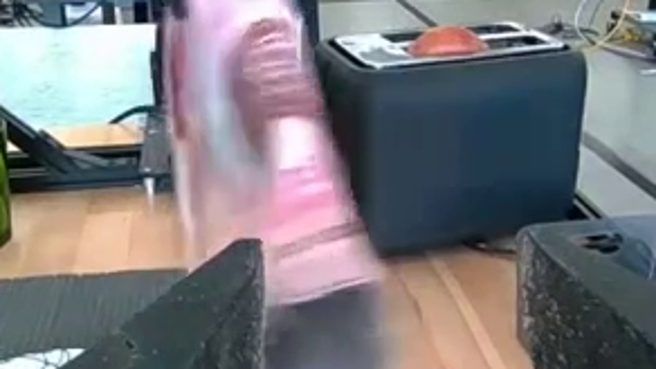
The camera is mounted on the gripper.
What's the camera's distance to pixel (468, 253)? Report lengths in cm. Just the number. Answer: 67.7
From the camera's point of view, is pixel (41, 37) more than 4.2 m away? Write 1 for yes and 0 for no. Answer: 0
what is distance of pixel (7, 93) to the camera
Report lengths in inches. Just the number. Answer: 73.8
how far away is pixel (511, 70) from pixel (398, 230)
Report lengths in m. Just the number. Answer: 0.169
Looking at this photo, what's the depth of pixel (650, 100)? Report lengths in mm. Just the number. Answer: 3526
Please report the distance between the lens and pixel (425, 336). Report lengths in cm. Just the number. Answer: 56.8
